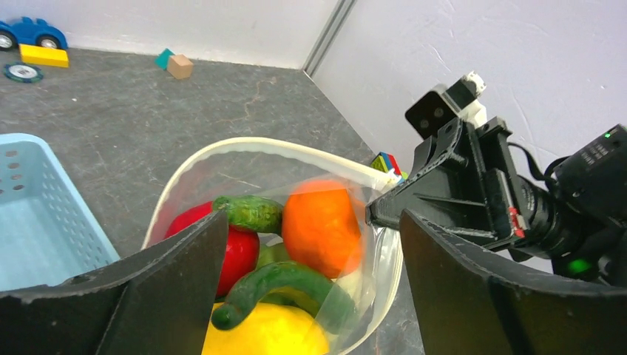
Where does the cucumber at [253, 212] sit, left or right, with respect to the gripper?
Left, I think.
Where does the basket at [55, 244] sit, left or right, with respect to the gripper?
Left, I think.
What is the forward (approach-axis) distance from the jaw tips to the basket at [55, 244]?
About 7.0 cm.
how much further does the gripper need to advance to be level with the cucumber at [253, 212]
3.4 cm in the pointing direction.
